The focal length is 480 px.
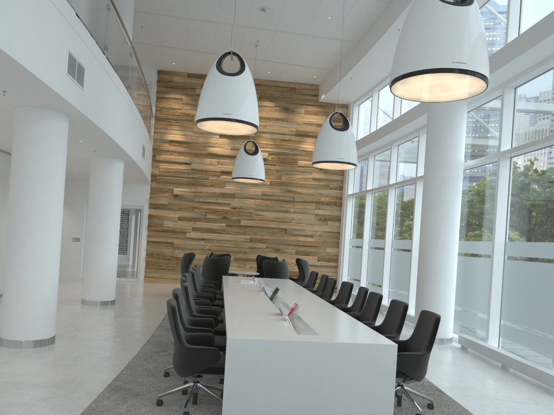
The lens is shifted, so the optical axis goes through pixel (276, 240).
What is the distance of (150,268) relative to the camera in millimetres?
15094

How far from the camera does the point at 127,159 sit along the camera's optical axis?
33.2ft

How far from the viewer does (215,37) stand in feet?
40.4

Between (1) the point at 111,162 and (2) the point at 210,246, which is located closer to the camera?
(1) the point at 111,162

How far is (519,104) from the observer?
7.37m

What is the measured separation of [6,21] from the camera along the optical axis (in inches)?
167

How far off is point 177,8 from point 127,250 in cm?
744

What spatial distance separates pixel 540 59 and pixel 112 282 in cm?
859

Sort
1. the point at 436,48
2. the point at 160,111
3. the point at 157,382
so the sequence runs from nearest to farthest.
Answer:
1. the point at 436,48
2. the point at 157,382
3. the point at 160,111

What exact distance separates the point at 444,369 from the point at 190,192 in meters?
10.6

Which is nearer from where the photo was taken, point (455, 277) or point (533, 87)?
point (533, 87)

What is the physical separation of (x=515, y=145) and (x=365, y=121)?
7.58 meters

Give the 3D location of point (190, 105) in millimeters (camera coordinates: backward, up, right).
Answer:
(-15153, 4271, -2725)

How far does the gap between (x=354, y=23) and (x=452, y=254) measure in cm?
610

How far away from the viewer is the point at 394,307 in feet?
18.7

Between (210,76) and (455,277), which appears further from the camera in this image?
(455,277)

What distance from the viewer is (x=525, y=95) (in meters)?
7.21

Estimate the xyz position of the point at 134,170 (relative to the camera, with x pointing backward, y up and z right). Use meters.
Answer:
(-11.92, 1.75, -3.53)

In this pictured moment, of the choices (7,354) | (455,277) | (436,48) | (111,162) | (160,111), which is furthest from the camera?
(160,111)

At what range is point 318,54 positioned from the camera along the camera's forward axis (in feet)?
42.6

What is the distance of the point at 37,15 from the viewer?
15.8 feet

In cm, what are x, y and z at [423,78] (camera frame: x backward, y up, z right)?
(-419, 142, 128)

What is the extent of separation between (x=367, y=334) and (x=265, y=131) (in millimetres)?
11685
